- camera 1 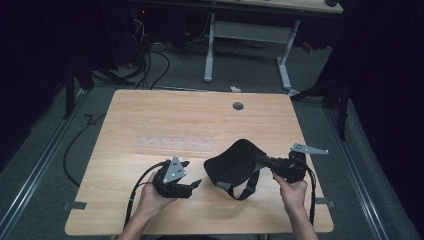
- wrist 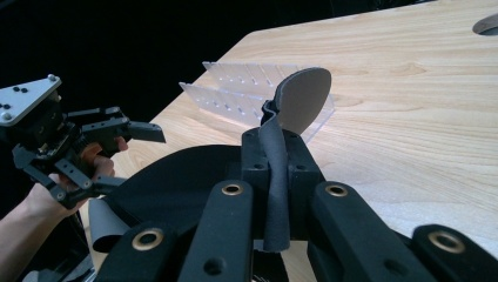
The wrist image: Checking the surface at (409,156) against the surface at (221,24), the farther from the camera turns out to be the surface at (221,24).
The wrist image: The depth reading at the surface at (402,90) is 29.5 cm.
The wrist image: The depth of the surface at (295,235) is 8.5 cm.
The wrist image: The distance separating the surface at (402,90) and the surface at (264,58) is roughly 31.3 cm.
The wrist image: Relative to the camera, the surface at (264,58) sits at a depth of 54.7 cm.
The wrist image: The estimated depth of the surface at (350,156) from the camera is 26.6 cm.
